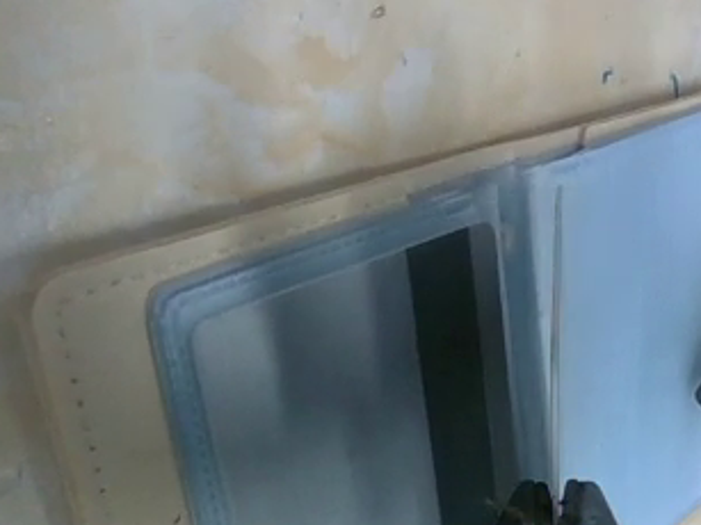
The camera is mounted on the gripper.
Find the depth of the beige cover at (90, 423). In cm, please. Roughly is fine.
13 centimetres
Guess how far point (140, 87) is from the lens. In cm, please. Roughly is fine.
13 centimetres
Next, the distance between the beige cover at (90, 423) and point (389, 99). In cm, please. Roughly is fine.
6 centimetres
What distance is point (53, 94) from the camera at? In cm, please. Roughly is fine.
12 centimetres
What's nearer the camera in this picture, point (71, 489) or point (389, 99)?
point (71, 489)
